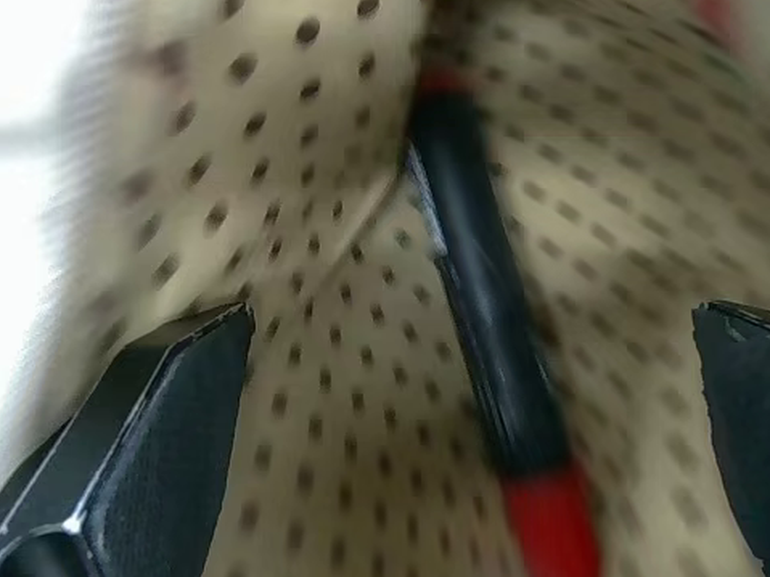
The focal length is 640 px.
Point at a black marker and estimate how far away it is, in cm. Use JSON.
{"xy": [476, 320], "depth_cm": 12.5}
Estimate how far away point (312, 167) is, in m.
0.109
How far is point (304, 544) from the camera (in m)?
0.116
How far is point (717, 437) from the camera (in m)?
0.092
